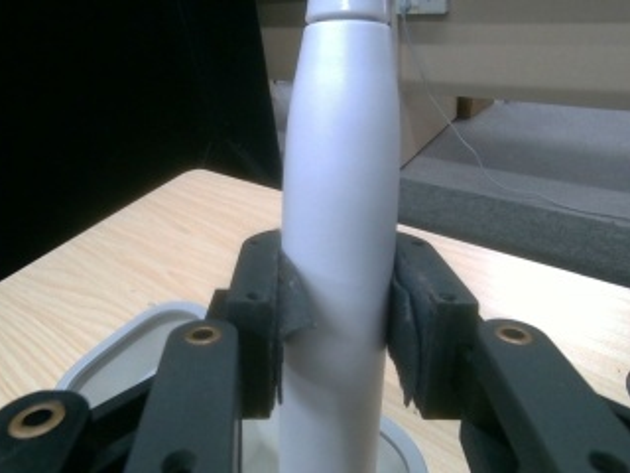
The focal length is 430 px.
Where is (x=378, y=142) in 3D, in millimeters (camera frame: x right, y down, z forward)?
(12, -18, 84)

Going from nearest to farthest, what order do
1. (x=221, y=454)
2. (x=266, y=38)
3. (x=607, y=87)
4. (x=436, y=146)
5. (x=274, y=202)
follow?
(x=221, y=454), (x=274, y=202), (x=607, y=87), (x=266, y=38), (x=436, y=146)

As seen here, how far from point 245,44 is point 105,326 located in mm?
1028

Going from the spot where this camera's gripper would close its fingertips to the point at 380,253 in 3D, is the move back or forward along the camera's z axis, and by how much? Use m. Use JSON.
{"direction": "back", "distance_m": 0.024}

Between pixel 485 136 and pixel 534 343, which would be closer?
pixel 534 343

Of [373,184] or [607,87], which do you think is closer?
[373,184]

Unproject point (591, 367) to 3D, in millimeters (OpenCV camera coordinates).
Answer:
(175, 83, 279)

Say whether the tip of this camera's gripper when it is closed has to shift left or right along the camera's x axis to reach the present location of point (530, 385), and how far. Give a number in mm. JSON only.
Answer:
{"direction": "right", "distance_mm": 26}

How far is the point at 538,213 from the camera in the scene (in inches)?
51.16

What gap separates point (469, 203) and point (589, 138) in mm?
611

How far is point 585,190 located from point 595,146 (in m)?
0.309

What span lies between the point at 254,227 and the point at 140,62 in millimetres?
762

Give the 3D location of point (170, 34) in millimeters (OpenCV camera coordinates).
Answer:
(-363, -506, 1050)

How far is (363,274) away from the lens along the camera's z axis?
0.087 metres

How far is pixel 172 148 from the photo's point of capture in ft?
3.689

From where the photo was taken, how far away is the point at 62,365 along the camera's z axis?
32.9 centimetres

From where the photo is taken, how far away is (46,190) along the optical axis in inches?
33.37

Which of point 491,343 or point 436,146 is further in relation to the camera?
point 436,146

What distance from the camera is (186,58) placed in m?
1.099

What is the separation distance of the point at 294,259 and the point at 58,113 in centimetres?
94.8

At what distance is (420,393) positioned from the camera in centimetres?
7.9

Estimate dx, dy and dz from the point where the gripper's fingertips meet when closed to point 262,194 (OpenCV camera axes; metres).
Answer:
(-0.064, -0.056, 0.387)

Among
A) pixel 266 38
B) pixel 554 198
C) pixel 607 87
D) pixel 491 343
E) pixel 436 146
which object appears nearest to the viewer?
pixel 491 343

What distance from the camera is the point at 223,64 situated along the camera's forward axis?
3.830 ft

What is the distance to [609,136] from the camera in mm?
1596

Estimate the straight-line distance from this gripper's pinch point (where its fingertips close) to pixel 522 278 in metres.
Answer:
0.284

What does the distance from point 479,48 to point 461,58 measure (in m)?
0.056
